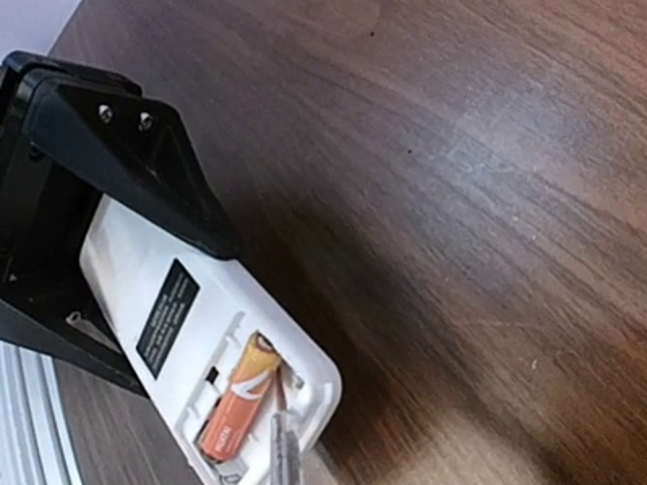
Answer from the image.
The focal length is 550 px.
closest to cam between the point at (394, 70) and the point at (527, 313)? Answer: The point at (527, 313)
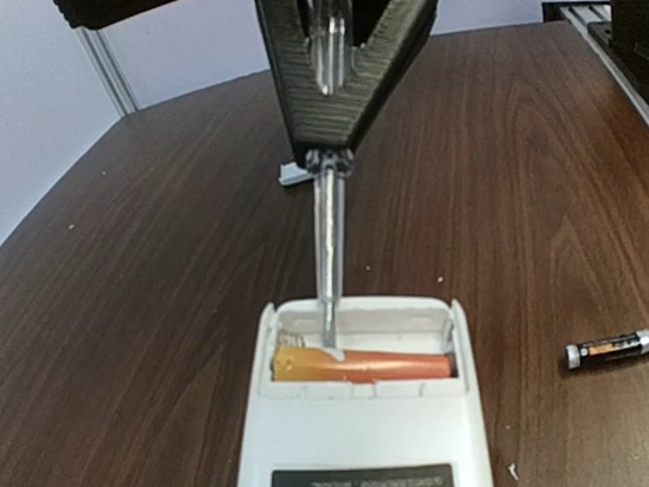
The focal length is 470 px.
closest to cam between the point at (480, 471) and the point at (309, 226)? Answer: The point at (480, 471)
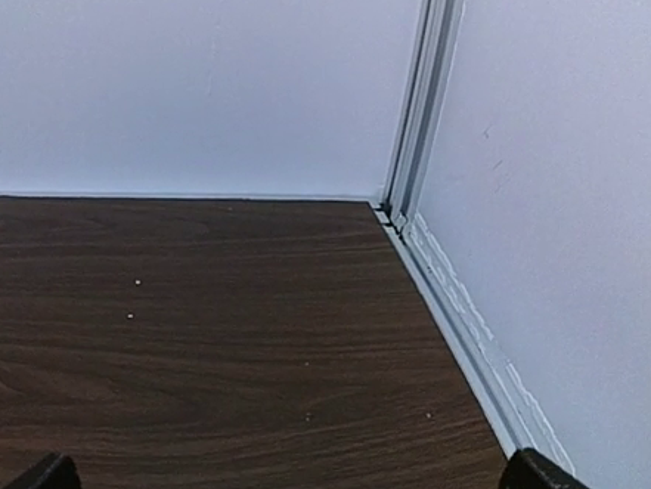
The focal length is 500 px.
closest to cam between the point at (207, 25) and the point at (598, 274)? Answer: The point at (598, 274)
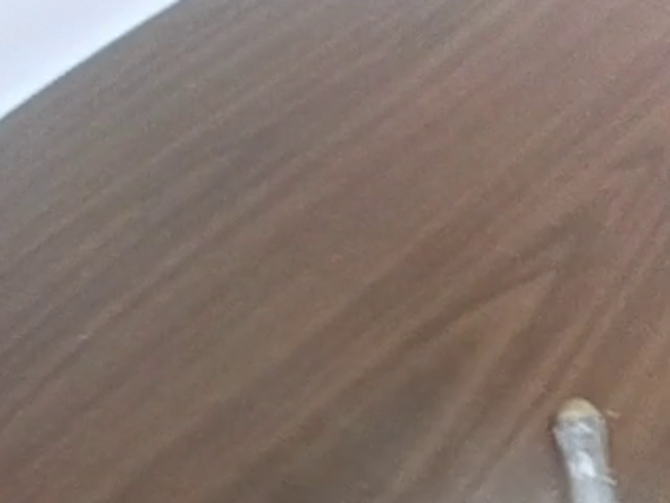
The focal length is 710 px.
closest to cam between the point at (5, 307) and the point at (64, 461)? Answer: The point at (64, 461)
